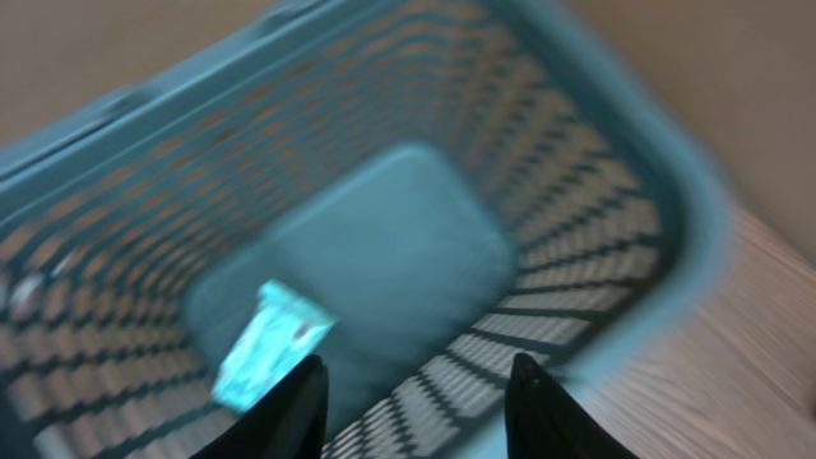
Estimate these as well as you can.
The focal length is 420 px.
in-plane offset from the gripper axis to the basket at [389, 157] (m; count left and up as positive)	(0.03, -0.07)
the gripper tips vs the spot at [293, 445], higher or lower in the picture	higher
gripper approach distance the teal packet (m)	0.28
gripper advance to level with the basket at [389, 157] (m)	0.43
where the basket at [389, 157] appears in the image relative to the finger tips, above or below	above
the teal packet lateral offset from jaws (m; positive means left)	0.13
